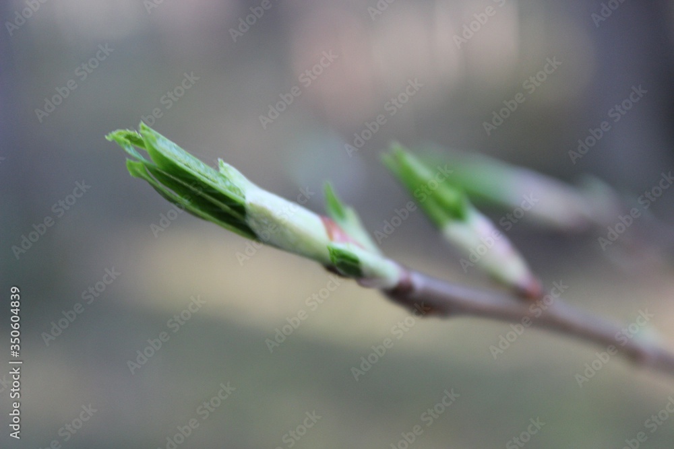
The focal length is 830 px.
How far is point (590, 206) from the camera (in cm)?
10.0
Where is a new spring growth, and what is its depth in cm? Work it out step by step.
Pixel: (256, 209)
Opposite edges: (106, 136), (402, 276)
Span in pixels = √((402 − 106)² + (276 − 136)²) = 327 px
Actual span ≈ 2.5 cm
Distance = focal length × actual span ÷ span in pixels = 830 × 2.5 ÷ 327 = 6.3 cm
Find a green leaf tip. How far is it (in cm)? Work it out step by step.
Pixel: (184, 178)
Opposite edges: (114, 131), (255, 236)
Span in pixels = √((255 − 114)² + (236 − 131)²) = 176 px
Actual span ≈ 1.3 cm
Distance = focal length × actual span ÷ span in pixels = 830 × 1.3 ÷ 176 = 6.1 cm
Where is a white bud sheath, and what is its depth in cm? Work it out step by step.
Pixel: (492, 252)
Opposite edges: (450, 220), (538, 293)
Span in pixels = √((538 − 450)² + (293 − 220)²) = 114 px
Actual span ≈ 1.1 cm
Distance = focal length × actual span ÷ span in pixels = 830 × 1.1 ÷ 114 = 8.0 cm
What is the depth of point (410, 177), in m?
0.075
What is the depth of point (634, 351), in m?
0.078
